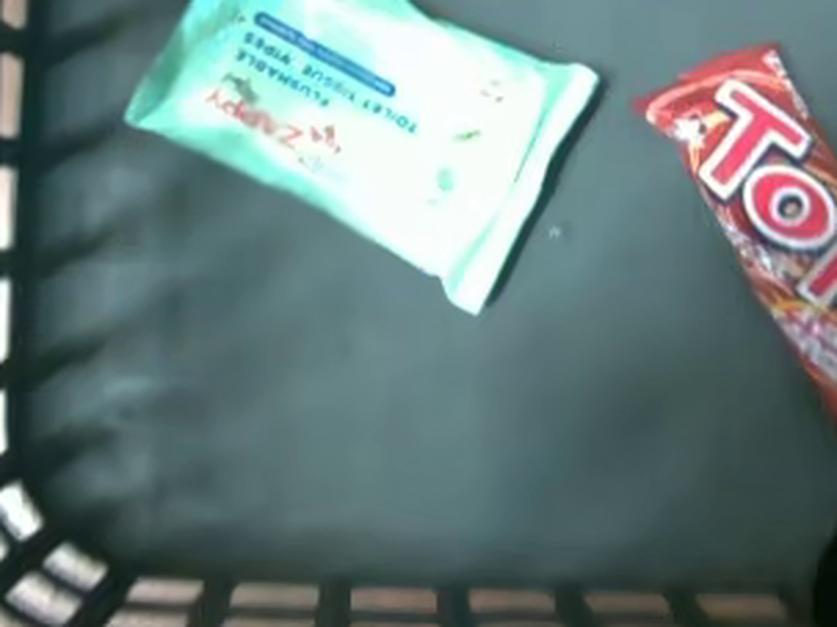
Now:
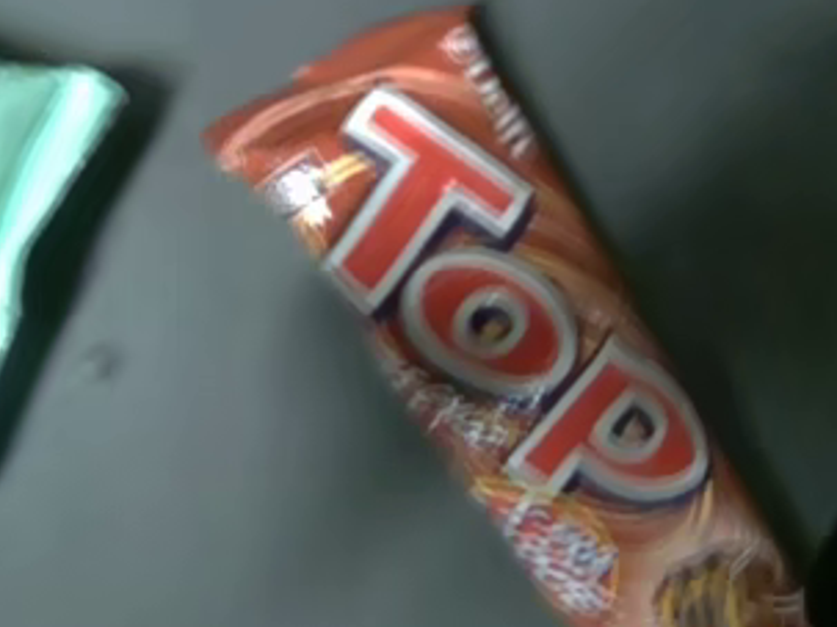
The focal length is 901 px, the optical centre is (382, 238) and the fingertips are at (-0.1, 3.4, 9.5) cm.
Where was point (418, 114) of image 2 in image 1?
[753, 93]
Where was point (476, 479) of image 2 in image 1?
[778, 299]
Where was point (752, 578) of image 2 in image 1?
out of view
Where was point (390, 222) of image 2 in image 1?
[737, 148]
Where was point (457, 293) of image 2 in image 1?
[772, 188]
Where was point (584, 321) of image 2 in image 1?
out of view
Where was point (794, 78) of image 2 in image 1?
out of view
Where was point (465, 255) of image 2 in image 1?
[778, 167]
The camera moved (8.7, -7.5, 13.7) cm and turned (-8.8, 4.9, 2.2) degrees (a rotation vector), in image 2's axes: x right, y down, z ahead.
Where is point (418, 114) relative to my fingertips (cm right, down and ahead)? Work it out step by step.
Match in image 1: (753, 93)
Lens distortion: small
With the camera's turn undone = (753, 93) rotated by (8.8, -4.9, -2.2) degrees = (669, -60)
Shift in x = 669 - 418 = 251 px
Pixels from centre = 669 - 382 = 287 px
Depth = (focal length × move right - pixels from centre × move ahead) / shift = (901 × 8.7 - 287 × 13.7) / 251 = (7838.7 - 3931.9) / 251 = 3906.8 / 251 = 15.6 cm
Right of the camera = (x - centre x) × depth / focal length = (418 - 382) × 15.6 / 901 = 0.6 cm
Down from the camera = (y - centre y) × depth / focal length = (114 - 238) × 15.6 / 901 = -2.1 cm
Offset = (right, down, depth) - fingertips = (0.6, -2.1, 15.6) - (-0.1, 3.4, 9.5) = (0.7, -5.5, 6.1) cm
If I closed now, would that point be between the fingertips? no
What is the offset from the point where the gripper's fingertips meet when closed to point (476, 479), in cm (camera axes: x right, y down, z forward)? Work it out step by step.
Match in image 1: (778, 299)
Lens distortion: small
With the camera's turn undone = (778, 299) rotated by (8.8, -4.9, -2.2) degrees = (689, 147)
Shift in y = 147 - 479 = -332 px
Pixels from centre = 147 - 238 = -91 px
Depth = (focal length × move down - pixels from centre × move ahead) / shift = (901 × (-7.5) - (-91) × 13.7) / (-332) = (-6757.5 - (-1246.7)) / (-332) = -5510.8 / (-332) = 16.6 cm
Right of the camera = (x - centre x) × depth / focal length = (476 - 382) × 16.6 / 901 = 1.7 cm
Down from the camera = (y - centre y) × depth / focal length = (479 - 238) × 16.6 / 901 = 4.4 cm
Offset = (right, down, depth) - fingertips = (1.7, 4.4, 16.6) - (-0.1, 3.4, 9.5) = (1.8, 1.0, 7.1) cm
If I closed now, would that point be between the fingertips? no
